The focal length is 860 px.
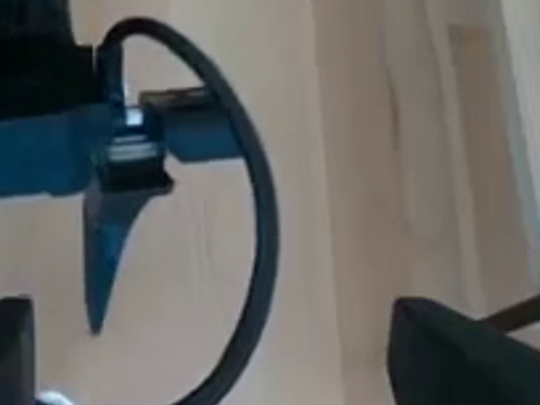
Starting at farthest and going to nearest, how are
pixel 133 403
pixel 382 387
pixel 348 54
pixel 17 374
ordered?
pixel 348 54, pixel 382 387, pixel 133 403, pixel 17 374

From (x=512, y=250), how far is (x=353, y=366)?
132mm

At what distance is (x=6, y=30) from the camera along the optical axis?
0.275 m

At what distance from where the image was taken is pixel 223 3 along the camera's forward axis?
560 mm

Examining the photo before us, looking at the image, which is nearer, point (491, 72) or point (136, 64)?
point (136, 64)

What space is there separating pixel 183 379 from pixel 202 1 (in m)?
0.243

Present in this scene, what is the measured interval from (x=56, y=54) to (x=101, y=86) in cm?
2.2

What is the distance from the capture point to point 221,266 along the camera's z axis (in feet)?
1.639

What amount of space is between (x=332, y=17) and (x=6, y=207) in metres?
0.251

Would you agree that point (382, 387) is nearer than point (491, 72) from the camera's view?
Yes

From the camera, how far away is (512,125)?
41.6 cm

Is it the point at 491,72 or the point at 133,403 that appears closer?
the point at 133,403

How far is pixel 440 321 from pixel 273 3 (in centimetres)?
49.2

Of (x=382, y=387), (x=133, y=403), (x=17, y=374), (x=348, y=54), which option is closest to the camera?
(x=17, y=374)

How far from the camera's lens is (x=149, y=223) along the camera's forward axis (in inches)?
19.48

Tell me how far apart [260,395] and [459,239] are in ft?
0.532

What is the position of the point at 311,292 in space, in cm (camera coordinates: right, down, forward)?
(2.1, 5.2, 51.1)

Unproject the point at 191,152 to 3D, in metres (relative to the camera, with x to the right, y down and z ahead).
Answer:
(-0.031, -0.020, 0.331)

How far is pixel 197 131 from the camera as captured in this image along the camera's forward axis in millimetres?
328

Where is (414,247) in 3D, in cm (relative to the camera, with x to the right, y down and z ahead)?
(8.4, 2.7, 54.1)

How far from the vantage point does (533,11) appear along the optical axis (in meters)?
0.432

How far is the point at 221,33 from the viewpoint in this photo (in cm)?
55.1

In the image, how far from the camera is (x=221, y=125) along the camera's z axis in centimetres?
33.1
